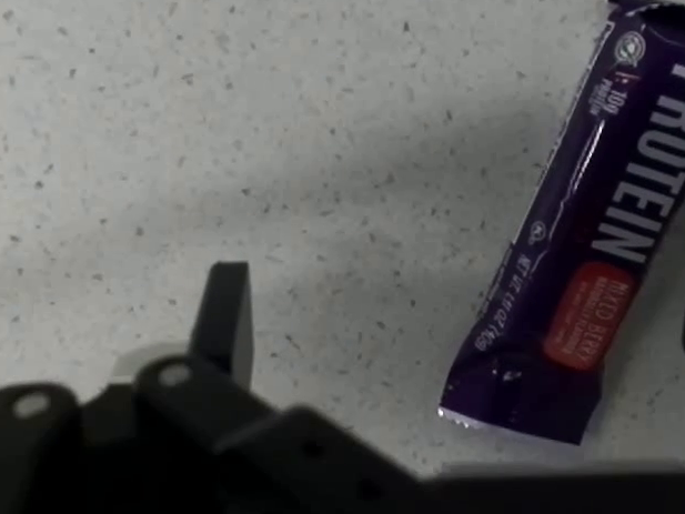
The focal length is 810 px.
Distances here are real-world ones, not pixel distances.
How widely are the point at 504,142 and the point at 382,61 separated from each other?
4.4cm

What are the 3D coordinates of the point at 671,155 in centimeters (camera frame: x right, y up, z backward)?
(9.1, 2.8, -22.7)

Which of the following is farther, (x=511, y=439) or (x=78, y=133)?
(x=511, y=439)

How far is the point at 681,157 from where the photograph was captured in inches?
8.96

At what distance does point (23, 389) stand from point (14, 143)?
0.492ft

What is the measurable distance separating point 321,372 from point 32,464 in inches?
7.06

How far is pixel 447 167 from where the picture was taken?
245 millimetres

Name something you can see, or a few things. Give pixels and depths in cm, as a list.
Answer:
- purple protein bar (602, 217): 23.4 cm

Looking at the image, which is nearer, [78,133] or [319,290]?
[78,133]

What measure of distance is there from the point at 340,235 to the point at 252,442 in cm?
16.2

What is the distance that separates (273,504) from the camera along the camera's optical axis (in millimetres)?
89

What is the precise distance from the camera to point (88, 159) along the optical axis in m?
0.24

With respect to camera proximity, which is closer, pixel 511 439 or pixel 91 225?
pixel 91 225

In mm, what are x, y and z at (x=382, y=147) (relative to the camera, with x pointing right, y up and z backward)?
(12, 33, -243)

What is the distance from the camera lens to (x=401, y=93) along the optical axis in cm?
23.6

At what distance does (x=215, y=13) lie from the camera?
0.742 ft

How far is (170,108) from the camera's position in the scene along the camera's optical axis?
23.6 centimetres

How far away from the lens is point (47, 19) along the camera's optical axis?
0.23 m
